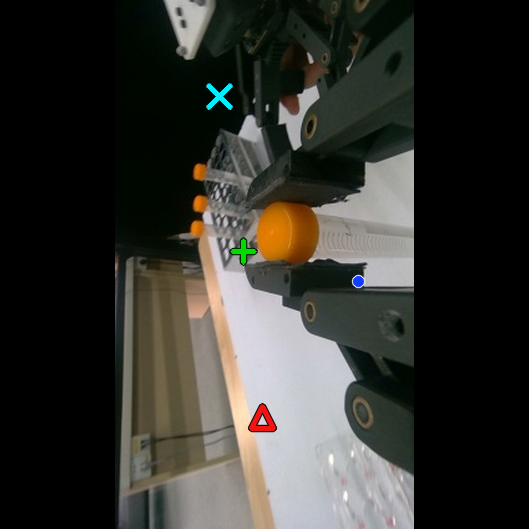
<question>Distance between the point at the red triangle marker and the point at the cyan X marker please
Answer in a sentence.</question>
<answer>The distance separating the point at the red triangle marker and the point at the cyan X marker is roughly 1.052 meters.</answer>
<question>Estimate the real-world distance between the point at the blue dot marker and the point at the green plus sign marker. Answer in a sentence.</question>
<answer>Between the point at the blue dot marker and the point at the green plus sign marker, the distance is 0.303 meters.</answer>
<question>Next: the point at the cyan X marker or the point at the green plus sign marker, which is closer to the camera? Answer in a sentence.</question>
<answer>Between the point at the cyan X marker and the point at the green plus sign marker, the one more in the foreground is the point at the green plus sign marker.</answer>
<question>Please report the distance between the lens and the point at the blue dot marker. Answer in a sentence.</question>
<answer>The camera is separated from the point at the blue dot marker by 0.083 meters.</answer>
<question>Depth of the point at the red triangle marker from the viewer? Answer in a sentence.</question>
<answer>The point at the red triangle marker has a depth from the camera of 0.405 meters.</answer>
